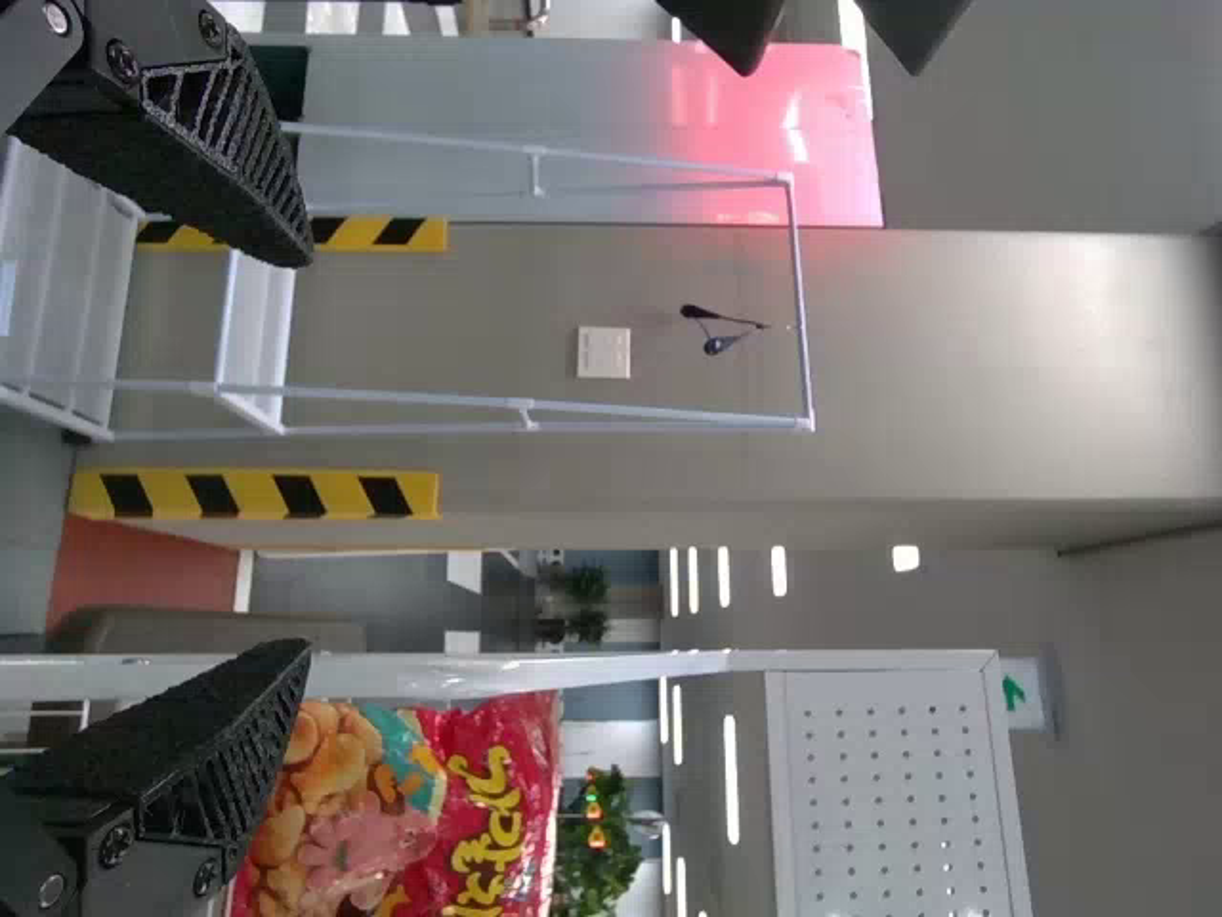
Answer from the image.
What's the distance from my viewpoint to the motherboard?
no motherboard in view
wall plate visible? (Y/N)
Y
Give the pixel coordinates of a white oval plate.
no white oval plate visible
